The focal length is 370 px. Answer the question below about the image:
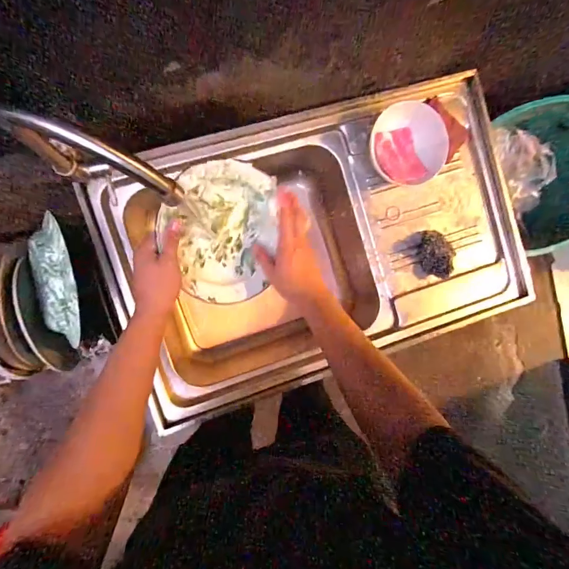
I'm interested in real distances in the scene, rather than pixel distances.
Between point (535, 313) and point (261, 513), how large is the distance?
1.675 meters

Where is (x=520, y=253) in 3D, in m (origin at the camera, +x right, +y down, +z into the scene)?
(0.482, -0.064, 0.761)

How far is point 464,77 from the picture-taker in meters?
0.734

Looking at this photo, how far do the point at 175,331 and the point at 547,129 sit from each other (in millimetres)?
1250

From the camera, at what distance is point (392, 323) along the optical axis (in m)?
0.746

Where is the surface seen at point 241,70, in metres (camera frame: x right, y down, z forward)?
(-0.072, -0.361, 0.630)

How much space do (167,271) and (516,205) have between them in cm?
116.3

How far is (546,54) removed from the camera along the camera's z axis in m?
1.067

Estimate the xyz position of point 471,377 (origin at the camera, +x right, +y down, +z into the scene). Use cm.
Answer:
(89.9, 44.6, 179.1)

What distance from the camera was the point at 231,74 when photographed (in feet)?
2.064

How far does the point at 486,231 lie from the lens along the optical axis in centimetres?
77.6

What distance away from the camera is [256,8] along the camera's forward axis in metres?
0.579

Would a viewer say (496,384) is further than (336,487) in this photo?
Yes

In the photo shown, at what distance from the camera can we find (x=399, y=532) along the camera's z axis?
0.488m

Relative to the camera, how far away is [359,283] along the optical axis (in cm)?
95.1

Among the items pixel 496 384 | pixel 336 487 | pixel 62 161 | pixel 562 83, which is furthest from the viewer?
pixel 496 384

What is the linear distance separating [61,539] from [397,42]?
0.868 metres

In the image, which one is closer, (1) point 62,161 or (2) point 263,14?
(1) point 62,161

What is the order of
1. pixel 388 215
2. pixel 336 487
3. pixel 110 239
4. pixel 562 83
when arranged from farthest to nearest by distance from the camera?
pixel 562 83 > pixel 388 215 > pixel 110 239 > pixel 336 487

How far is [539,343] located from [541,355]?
2.21 inches

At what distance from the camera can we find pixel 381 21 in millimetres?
656

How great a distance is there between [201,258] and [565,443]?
203.5 centimetres

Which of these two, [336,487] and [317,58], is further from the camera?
[317,58]
